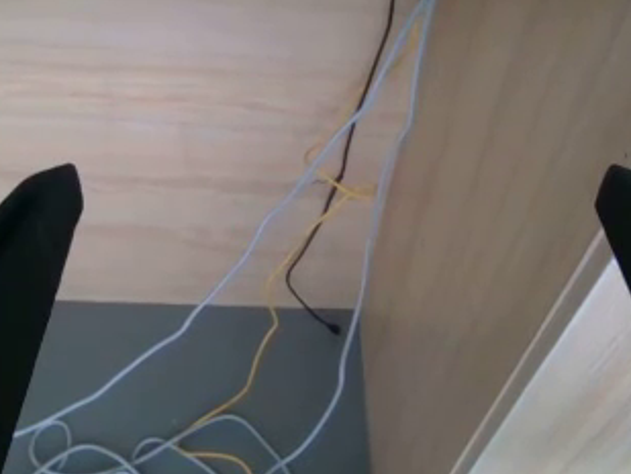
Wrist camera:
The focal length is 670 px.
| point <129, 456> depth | 1087 millimeters |
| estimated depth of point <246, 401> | 1153 millimeters |
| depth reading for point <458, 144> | 723 millimeters |
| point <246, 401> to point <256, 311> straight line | 171 millimeters |
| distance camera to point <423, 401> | 829 millimeters |
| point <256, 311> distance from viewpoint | 1253 millimeters |
